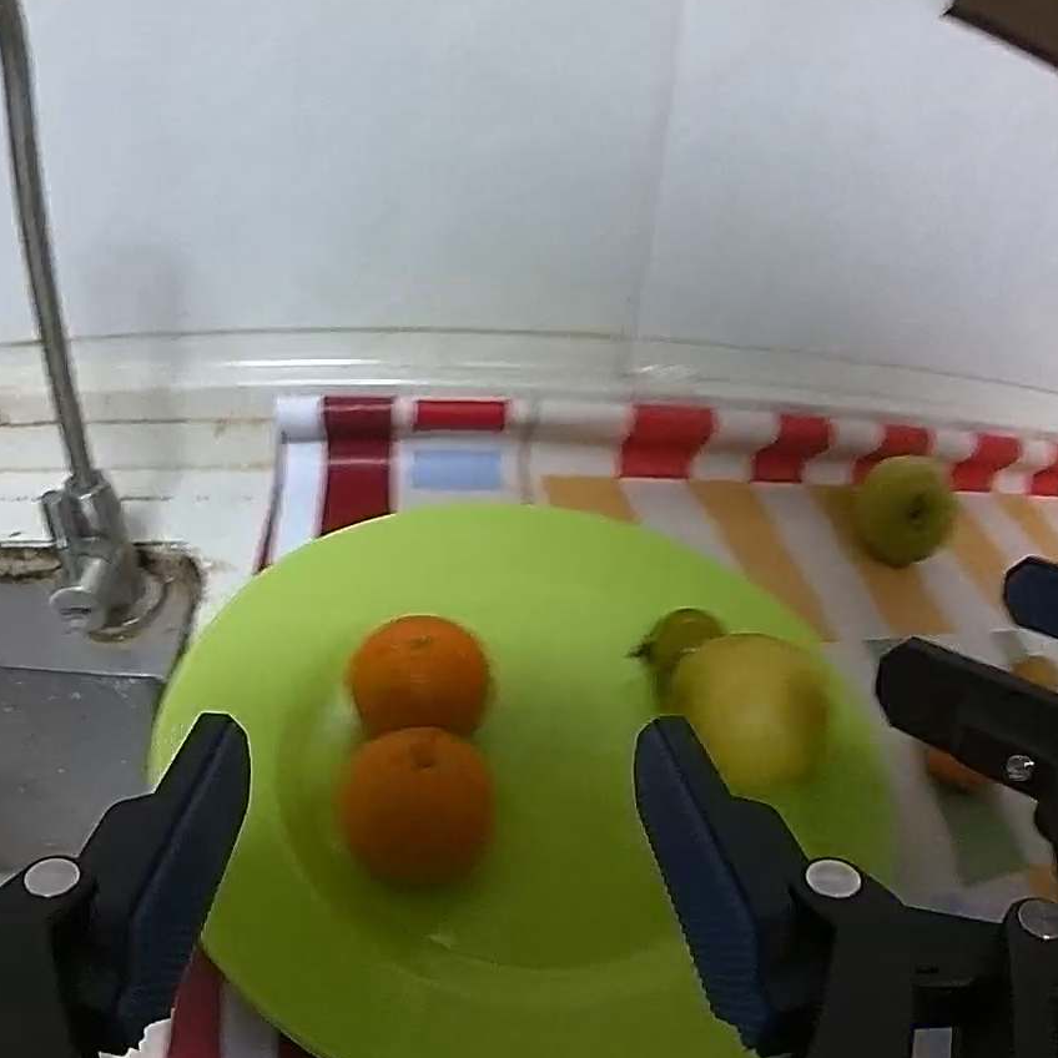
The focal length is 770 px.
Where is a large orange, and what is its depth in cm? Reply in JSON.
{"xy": [419, 786], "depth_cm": 17.4}
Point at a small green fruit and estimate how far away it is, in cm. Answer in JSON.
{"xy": [903, 504], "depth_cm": 29.4}
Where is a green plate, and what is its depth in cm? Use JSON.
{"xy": [537, 988], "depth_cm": 16.1}
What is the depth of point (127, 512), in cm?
31.8
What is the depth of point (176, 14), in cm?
23.1
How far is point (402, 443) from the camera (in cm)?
33.9
